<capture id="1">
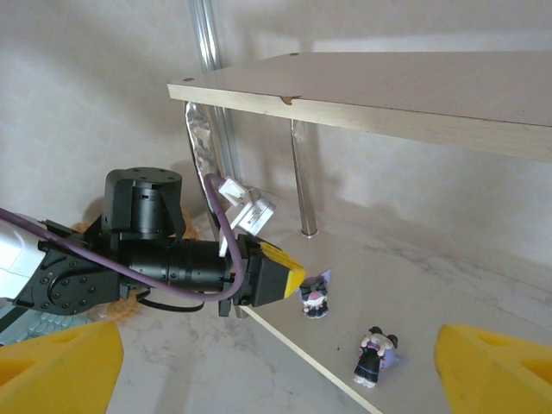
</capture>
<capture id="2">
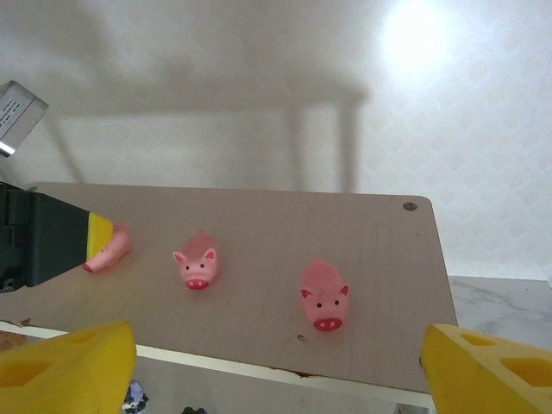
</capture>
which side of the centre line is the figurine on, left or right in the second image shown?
Left.
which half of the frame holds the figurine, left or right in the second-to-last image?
Right.
